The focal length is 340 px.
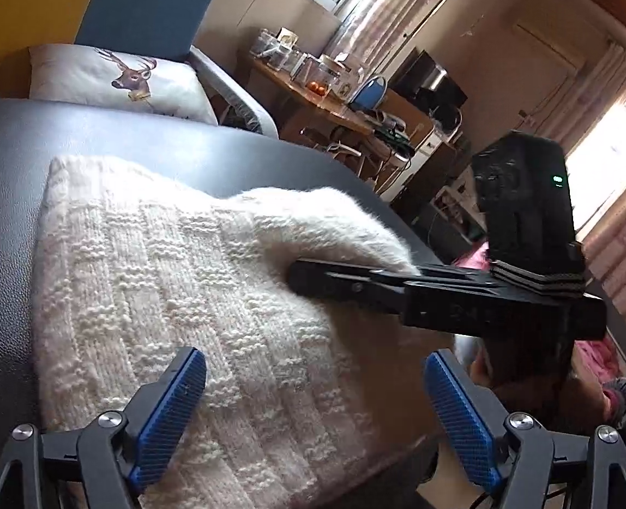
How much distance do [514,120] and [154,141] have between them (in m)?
2.964

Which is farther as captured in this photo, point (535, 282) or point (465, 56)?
point (465, 56)

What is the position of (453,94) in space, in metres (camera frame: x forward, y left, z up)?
(2.322, -1.133, 1.294)

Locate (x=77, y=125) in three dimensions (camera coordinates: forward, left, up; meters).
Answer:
(0.302, 0.278, 0.152)

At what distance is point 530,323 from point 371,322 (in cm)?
8.5

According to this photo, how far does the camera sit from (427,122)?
2.014m

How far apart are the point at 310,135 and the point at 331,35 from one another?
0.673 meters

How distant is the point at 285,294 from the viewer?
17.4 cm

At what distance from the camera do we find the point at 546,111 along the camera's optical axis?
2159mm

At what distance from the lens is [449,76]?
2384mm

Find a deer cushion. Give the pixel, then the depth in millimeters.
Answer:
(118,82), 585 millimeters

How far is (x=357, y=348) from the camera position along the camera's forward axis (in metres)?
0.172

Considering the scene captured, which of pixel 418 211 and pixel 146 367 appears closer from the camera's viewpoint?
pixel 146 367

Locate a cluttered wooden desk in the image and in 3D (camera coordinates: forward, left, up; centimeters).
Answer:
(315, 104), at (108.5, -0.8, 52.1)

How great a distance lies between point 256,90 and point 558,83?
8.348ft

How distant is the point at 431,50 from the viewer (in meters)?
2.031

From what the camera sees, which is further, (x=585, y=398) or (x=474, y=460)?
(x=585, y=398)

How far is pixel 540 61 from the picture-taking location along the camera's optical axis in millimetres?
2071

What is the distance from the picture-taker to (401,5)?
1265 mm

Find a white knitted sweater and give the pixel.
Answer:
(184, 291)
